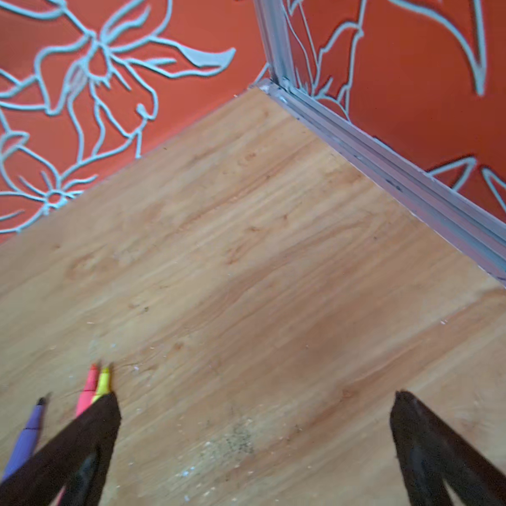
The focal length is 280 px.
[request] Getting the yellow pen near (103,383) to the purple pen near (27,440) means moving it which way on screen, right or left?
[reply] left
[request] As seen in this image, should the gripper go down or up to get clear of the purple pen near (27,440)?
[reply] up
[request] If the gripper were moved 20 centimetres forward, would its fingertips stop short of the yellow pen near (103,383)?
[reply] no
